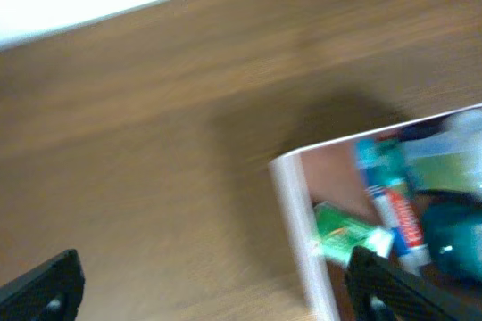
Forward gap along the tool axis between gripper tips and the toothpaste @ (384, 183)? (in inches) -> Roughly 8.6 in.
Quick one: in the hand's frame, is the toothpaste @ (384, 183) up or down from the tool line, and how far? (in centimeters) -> The up/down offset of the toothpaste @ (384, 183) from the tool axis, in the end effector's frame, is 9.7 cm down.
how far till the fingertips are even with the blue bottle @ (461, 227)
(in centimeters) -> That'd be 15.9 cm.
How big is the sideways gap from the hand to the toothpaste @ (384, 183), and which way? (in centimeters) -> Looks like 19.2 cm to the right.
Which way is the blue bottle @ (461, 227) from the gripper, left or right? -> Right.
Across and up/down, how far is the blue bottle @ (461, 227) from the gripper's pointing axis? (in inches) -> Move the gripper 9.6 in to the right and 4.5 in down.
